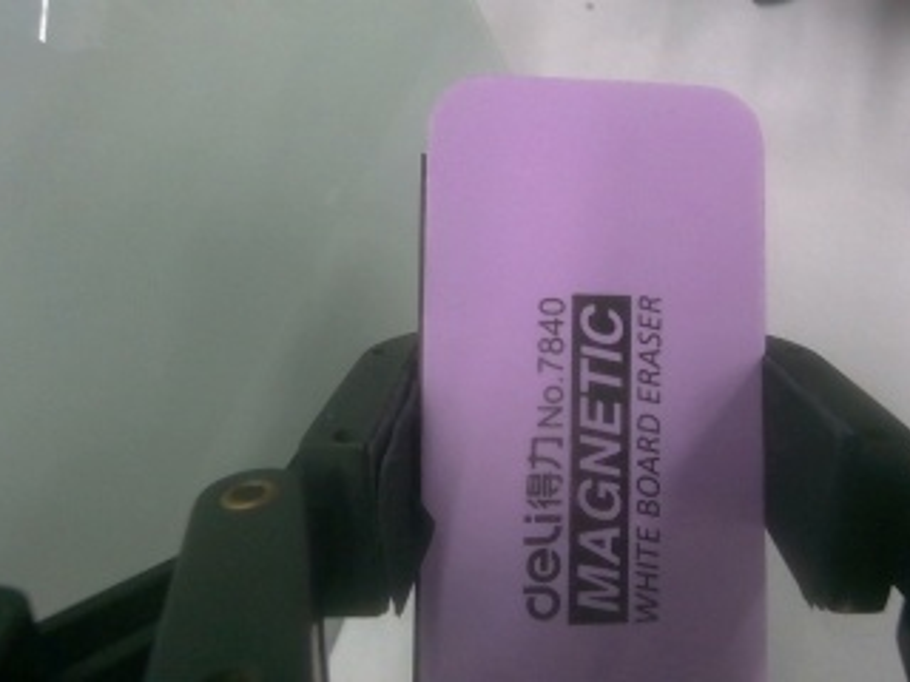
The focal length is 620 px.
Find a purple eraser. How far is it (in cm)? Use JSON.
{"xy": [592, 581], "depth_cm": 7.8}
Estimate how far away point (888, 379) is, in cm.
19.2
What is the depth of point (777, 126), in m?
0.23
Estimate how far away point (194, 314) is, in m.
0.12
